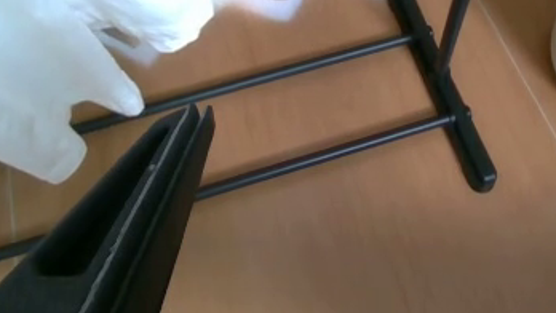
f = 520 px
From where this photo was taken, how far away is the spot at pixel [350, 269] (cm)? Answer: It's roughly 74.8 centimeters from the lens.
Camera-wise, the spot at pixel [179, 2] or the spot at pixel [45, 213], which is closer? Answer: Pretty sure it's the spot at pixel [179, 2].
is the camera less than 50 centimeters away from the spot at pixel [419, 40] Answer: nope
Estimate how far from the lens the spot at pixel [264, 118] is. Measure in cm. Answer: Depth: 86.3 centimeters.
